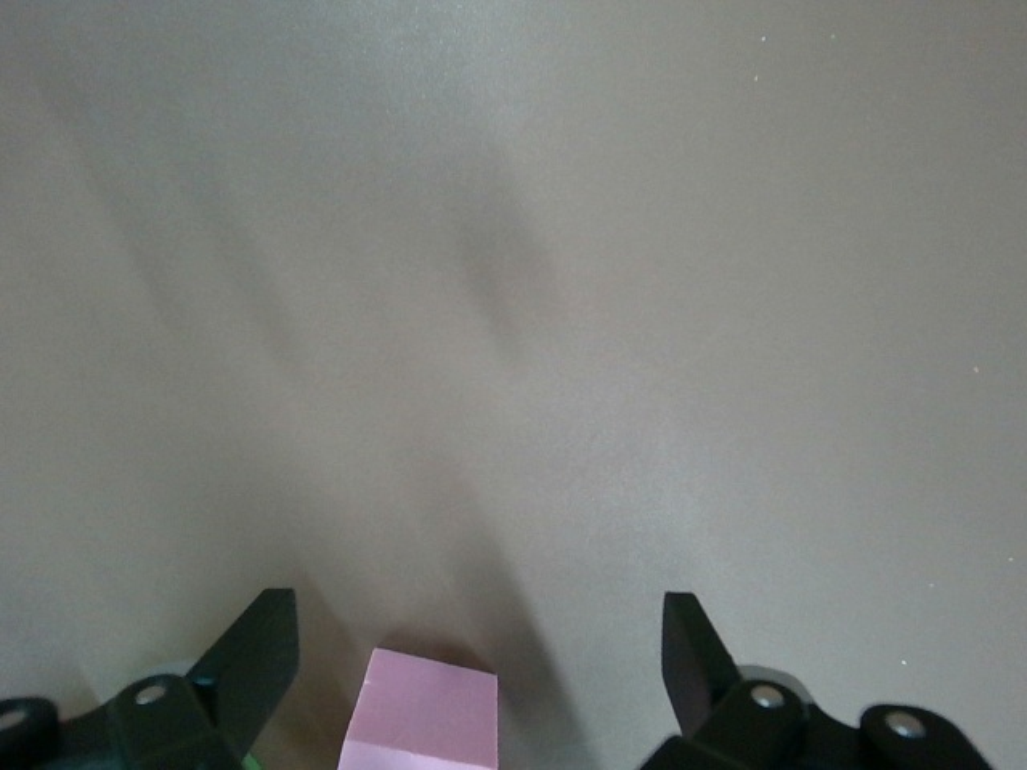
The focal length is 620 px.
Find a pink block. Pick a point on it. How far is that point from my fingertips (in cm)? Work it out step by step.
Where the fingertips would meet: at (479, 627), depth ≈ 16.4 cm
Pink block: at (426, 714), depth ≈ 26.5 cm
Forward = object depth - fingertip depth = 26.5 - 16.4 = 10.1 cm
Right of the fingertips ≈ -2.9 cm
Down from the fingertips ≈ 7.6 cm
Straight-line distance = √(forward² + right² + down²) = √(10.1² + (-2.9)² + 7.6²) = 13.0 cm
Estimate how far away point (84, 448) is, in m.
0.273
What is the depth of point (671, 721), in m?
0.314
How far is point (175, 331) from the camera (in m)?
0.264
